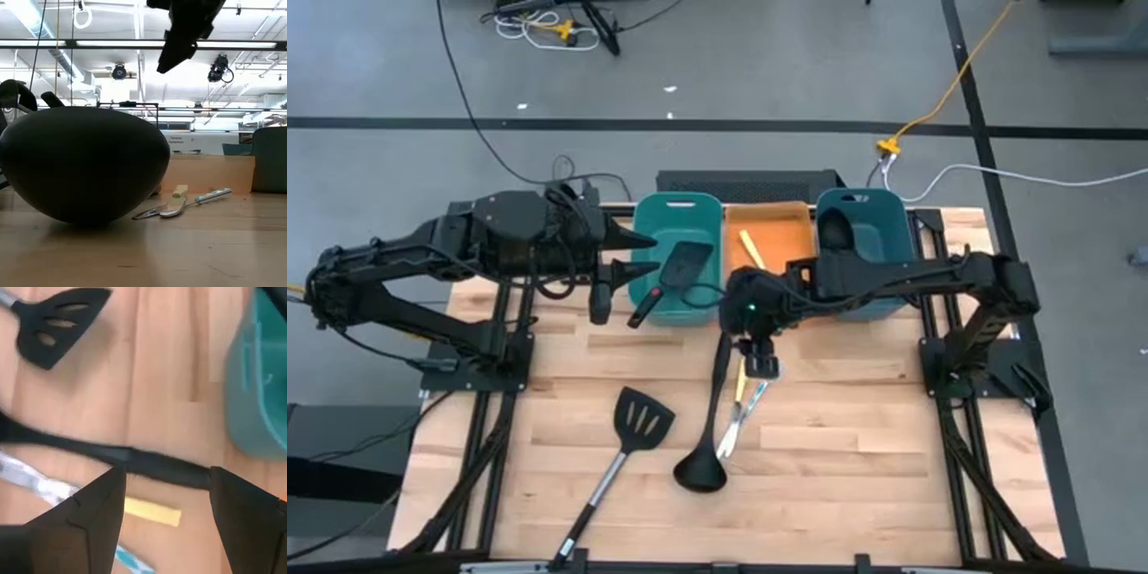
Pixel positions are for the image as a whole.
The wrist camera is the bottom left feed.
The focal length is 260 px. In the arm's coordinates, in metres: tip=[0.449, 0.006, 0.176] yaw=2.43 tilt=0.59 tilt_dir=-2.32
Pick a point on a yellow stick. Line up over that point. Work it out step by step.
Yellow stick: at (151, 512)
Spot straight below the gripper: (152, 486)
Error right in the image ≈ -0.001 m
Error up in the image ≈ -0.027 m
Image right, in the arm's axes = (cos(yaw), sin(yaw)) = (cos(2.43), sin(2.43)) = (-0.757, 0.653)
Image up, in the arm's axes = (-sin(yaw), cos(yaw)) = (-0.653, -0.757)
Move = error right × image right + error up × image up = -0.001 × (-0.757, 0.653) + (-0.027) × (-0.653, -0.757) = (0.018, 0.020) m
Goal = tip + move = (0.449, 0.006) + (0.018, 0.020) = (0.467, 0.026) m
Distance to move = √(0.018² + 0.020²) = 0.027 m
Lined up already (within 0.02 m)? 0.027 ≥ 0.02, so no
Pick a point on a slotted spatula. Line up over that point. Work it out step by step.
Slotted spatula: at (58, 323)
Spot straight below the gripper: (152, 486)
Error right in the image ≈ -0.111 m
Error up in the image ≈ 0.183 m
Image right, in the arm's axes = (cos(yaw), sin(yaw)) = (cos(2.43), sin(2.43)) = (-0.757, 0.653)
Image up, in the arm's axes = (-sin(yaw), cos(yaw)) = (-0.653, -0.757)
Move = error right × image right + error up × image up = -0.111 × (-0.757, 0.653) + 0.183 × (-0.653, -0.757) = (-0.035, -0.211) m
Goal = tip + move = (0.449, 0.006) + (-0.035, -0.211) = (0.414, -0.205) m
Distance to move = √((-0.035)² + (-0.211)²) = 0.214 m
Lined up already (within 0.02 m)? 0.214 ≥ 0.02, so no
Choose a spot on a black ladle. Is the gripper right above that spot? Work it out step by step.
Black ladle: at (14, 430)
Spot straight below the gripper: (152, 486)
Error right in the image ≈ -0.151 m
Error up in the image ≈ 0.057 m
Image right, in the arm's axes = (cos(yaw), sin(yaw)) = (cos(2.43), sin(2.43)) = (-0.757, 0.653)
Image up, in the arm's axes = (-sin(yaw), cos(yaw)) = (-0.653, -0.757)
Move = error right × image right + error up × image up = -0.151 × (-0.757, 0.653) + 0.057 × (-0.653, -0.757) = (0.077, -0.142) m
Goal = tip + move = (0.449, 0.006) + (0.077, -0.142) = (0.526, -0.136) m
Distance to move = √(0.077² + (-0.142)²) = 0.162 m
Lined up (within 0.02 m)? 0.162 ≥ 0.02, so no
